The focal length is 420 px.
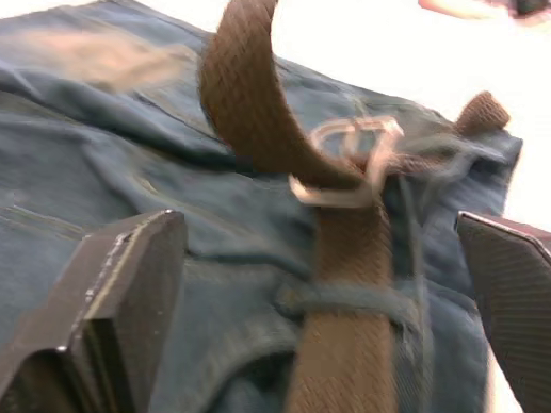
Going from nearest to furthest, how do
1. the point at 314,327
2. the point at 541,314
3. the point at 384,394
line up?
the point at 541,314, the point at 384,394, the point at 314,327

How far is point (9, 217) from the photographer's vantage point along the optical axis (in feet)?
0.697

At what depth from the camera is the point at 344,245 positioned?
0.191 meters

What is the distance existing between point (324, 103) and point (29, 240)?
0.819 feet

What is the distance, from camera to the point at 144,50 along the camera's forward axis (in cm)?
40.7

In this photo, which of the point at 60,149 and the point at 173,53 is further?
the point at 173,53

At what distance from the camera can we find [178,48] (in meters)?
0.420

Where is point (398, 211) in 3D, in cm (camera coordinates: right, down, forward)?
(6.2, 0.3, 20.8)

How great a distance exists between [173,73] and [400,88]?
0.221 metres

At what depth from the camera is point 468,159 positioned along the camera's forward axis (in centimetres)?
24.4

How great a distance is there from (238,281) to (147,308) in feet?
0.408

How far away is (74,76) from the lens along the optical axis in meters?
0.346

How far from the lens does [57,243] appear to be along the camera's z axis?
0.205m

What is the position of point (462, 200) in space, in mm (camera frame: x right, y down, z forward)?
(117, -4, 258)

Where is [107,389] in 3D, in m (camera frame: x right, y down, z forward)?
(-0.025, 0.027, 0.060)

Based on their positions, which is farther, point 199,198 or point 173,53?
point 173,53

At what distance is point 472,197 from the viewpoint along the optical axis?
263 millimetres

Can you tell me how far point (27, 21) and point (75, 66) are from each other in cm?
12.9

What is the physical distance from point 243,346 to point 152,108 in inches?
8.43

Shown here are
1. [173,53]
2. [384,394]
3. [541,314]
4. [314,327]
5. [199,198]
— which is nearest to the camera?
[541,314]

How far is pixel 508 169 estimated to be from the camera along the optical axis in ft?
0.969

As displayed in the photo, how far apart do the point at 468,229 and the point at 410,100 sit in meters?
0.336
